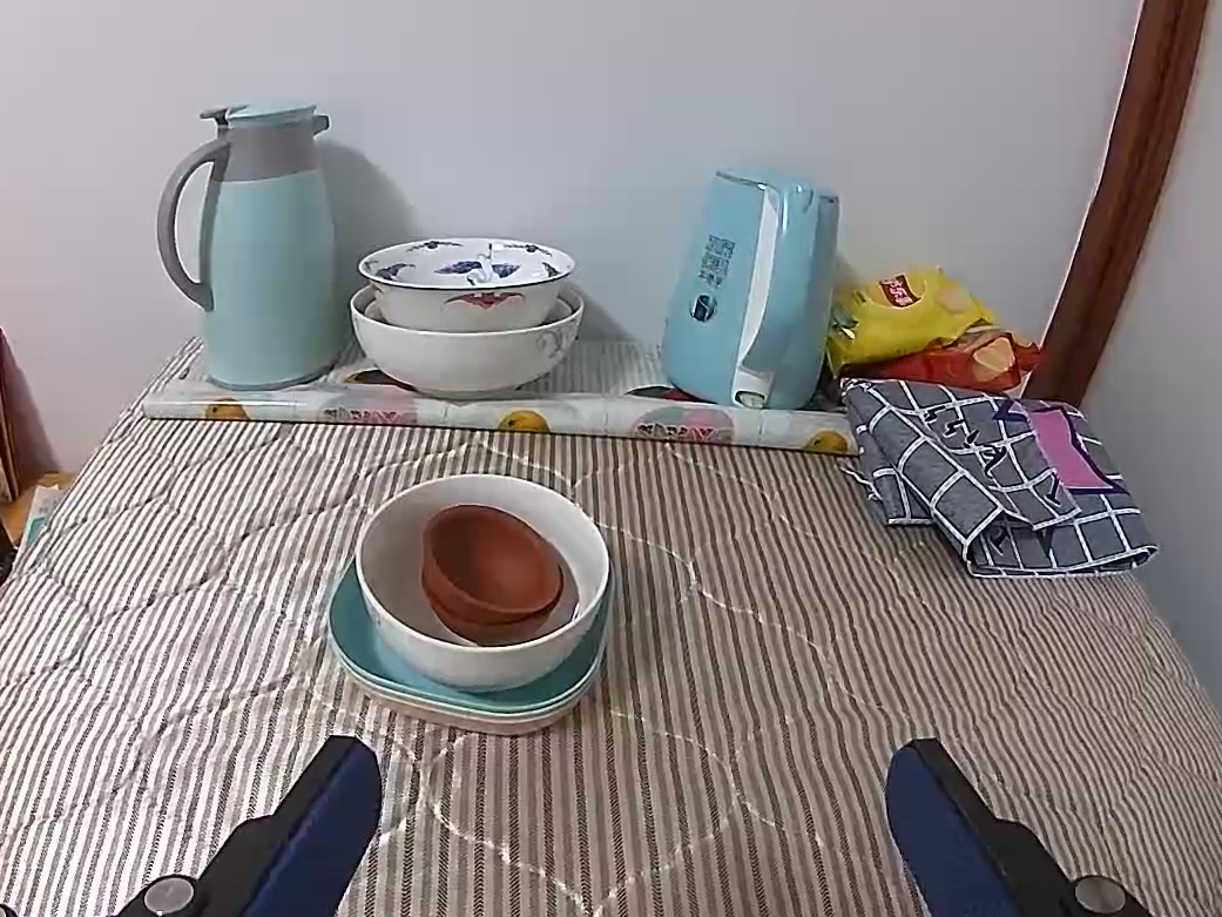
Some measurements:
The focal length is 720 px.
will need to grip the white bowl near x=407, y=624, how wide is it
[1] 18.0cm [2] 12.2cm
[2] 12.2cm
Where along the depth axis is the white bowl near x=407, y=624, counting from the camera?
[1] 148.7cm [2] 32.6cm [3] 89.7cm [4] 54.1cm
[2] 32.6cm
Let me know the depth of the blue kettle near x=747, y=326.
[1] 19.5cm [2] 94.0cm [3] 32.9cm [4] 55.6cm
[4] 55.6cm
